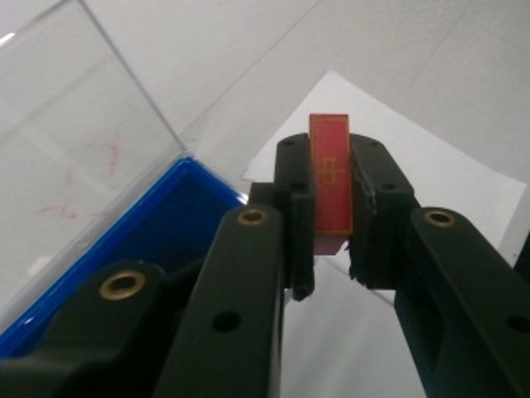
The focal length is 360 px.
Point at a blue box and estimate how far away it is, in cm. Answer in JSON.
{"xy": [125, 249], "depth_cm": 17.1}
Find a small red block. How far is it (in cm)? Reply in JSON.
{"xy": [332, 183], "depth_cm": 10.6}
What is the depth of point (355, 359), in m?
0.175
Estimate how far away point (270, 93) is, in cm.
23.1
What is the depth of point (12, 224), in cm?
18.4
